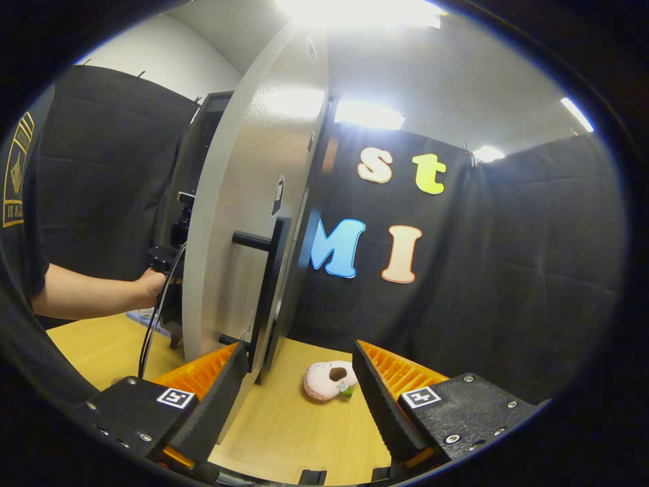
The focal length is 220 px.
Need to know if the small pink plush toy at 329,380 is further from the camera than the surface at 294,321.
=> No.
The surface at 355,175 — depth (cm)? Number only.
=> 115.4
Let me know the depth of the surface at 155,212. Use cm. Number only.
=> 87.8
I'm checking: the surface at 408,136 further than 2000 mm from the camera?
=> No.
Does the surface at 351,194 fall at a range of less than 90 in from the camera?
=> Yes.
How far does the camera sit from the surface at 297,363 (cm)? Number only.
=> 67.5
